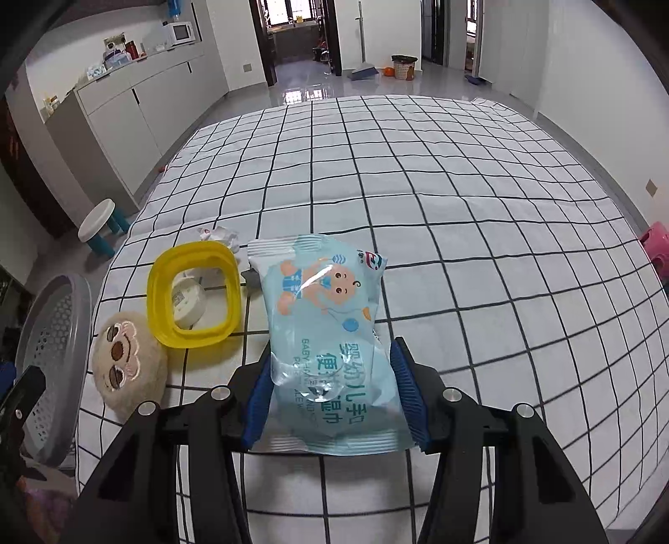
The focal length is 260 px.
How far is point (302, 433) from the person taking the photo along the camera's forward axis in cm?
9.0

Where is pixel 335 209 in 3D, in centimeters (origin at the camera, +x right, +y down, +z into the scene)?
(0.0, -6.6, 21.4)

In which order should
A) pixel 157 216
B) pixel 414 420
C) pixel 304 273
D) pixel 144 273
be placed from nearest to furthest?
pixel 414 420
pixel 304 273
pixel 144 273
pixel 157 216

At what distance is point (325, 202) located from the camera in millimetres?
221

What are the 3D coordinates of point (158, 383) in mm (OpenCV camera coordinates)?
(-112, 62, 125)

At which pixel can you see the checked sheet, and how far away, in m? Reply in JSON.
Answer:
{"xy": [460, 209], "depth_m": 0.204}

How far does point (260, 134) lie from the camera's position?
33.3 cm

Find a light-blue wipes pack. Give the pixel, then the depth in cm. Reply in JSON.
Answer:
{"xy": [330, 335], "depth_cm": 9.7}

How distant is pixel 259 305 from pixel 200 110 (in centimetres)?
238.2

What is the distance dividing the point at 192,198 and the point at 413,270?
0.825 feet

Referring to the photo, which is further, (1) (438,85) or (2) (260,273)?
(1) (438,85)

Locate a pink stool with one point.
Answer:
[659,247]

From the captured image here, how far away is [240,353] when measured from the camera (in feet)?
0.51

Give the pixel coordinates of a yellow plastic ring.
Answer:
(192, 293)

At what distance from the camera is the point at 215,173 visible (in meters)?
0.28

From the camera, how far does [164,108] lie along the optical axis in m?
1.12

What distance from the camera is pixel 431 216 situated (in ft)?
0.66

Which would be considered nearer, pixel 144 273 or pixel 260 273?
pixel 260 273

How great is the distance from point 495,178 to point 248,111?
7.085 feet

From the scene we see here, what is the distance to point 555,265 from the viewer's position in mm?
166

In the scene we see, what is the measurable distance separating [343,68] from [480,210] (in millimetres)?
2976
